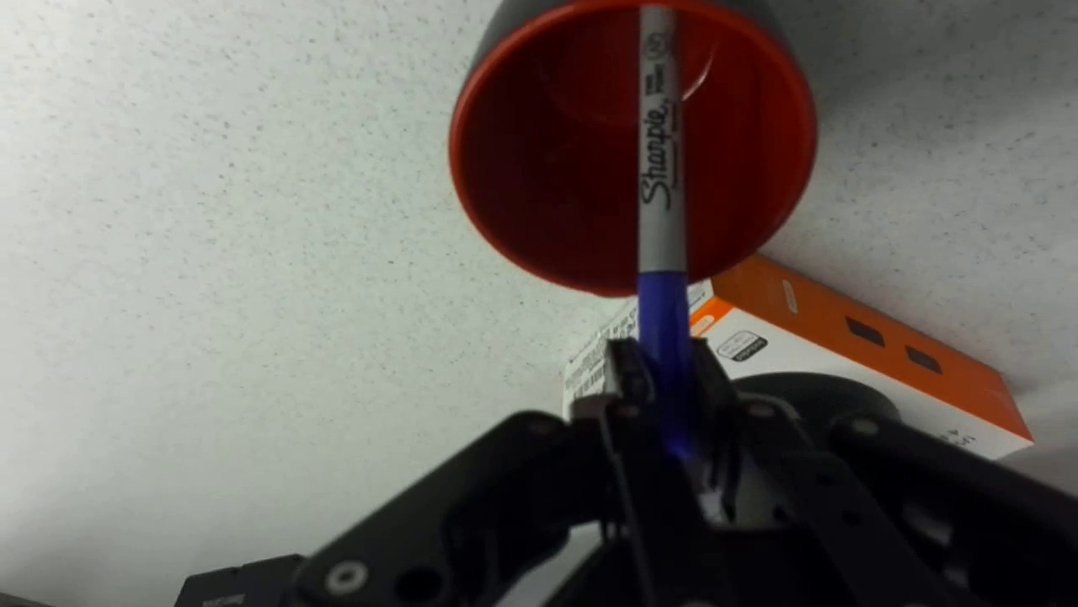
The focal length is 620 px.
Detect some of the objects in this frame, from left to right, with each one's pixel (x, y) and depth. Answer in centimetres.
1. red mug: [543, 136], 21.0 cm
2. orange and white box: [759, 316], 24.9 cm

